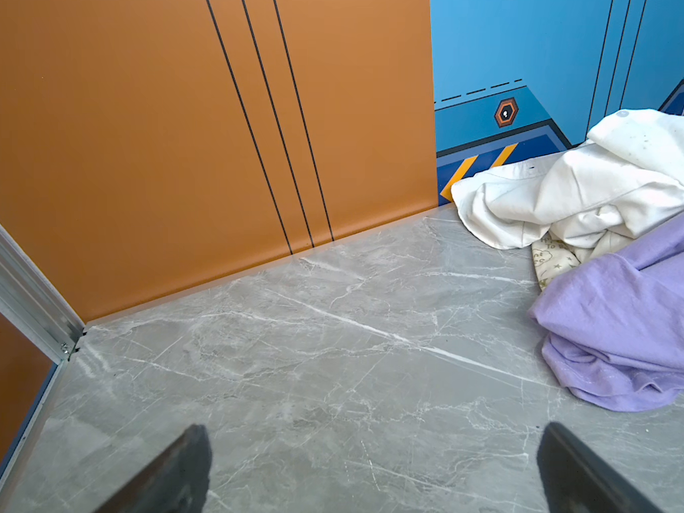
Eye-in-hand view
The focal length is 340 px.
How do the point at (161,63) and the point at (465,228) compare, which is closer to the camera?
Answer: The point at (161,63)
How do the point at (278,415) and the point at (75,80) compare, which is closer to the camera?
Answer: The point at (278,415)
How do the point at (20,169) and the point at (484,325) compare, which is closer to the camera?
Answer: The point at (484,325)
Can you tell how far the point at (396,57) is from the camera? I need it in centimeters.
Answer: 46.7 cm
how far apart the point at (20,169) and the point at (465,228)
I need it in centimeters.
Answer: 57.2 cm
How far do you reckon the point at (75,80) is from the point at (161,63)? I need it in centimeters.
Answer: 9.0 cm
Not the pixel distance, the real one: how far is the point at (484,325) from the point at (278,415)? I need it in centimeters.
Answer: 23.3 cm
